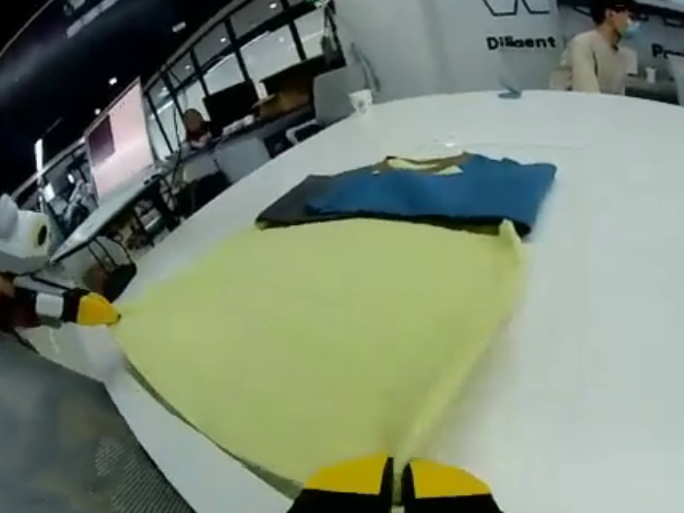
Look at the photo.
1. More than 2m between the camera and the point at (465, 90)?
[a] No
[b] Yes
[b] Yes
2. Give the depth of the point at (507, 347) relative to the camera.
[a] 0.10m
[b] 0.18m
[b] 0.18m
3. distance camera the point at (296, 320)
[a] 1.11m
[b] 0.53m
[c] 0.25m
[c] 0.25m
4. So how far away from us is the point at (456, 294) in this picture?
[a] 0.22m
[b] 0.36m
[a] 0.22m
